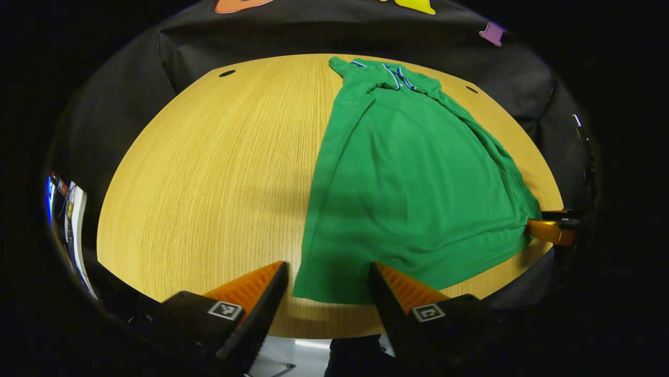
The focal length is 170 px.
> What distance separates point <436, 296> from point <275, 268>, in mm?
122 mm
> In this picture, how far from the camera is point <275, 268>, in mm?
115 mm
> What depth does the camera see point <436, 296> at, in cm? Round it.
7 cm
